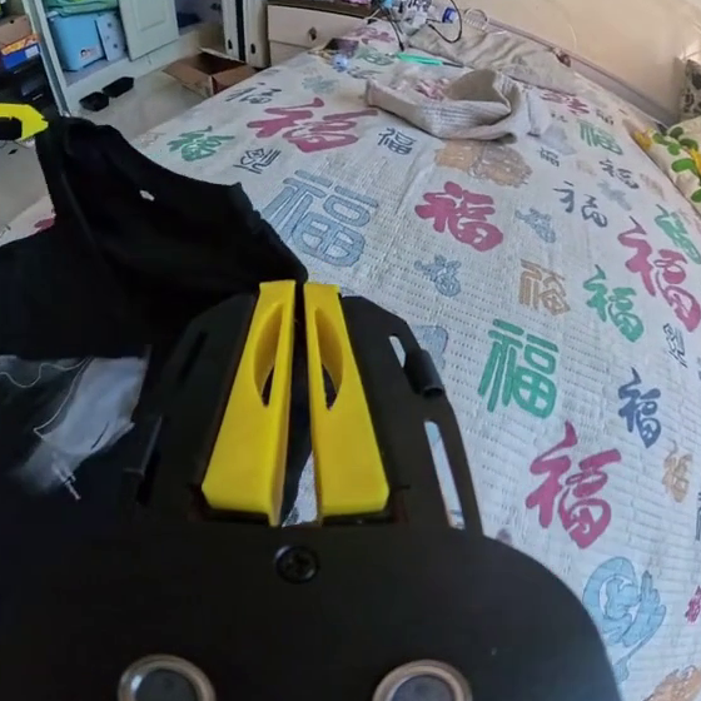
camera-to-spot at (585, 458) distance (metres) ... 0.375
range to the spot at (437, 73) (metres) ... 0.895
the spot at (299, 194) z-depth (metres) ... 0.507
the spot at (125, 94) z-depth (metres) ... 1.585
